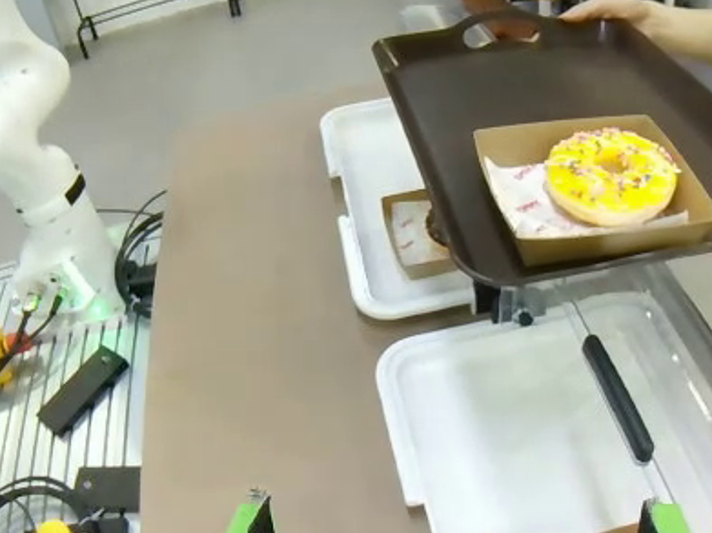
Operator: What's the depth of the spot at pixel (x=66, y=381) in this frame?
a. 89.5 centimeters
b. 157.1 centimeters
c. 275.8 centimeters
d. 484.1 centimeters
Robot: a
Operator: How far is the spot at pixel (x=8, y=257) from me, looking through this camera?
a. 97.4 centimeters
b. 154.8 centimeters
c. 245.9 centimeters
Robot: c
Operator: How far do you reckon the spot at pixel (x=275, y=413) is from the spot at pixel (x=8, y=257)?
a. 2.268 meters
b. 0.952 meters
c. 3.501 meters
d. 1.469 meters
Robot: a
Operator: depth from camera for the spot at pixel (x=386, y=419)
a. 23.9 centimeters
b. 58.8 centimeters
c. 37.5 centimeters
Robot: b
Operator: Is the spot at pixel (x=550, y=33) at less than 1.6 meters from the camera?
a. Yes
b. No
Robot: a
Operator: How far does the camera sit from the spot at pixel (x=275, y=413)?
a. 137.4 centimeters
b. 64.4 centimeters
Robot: b
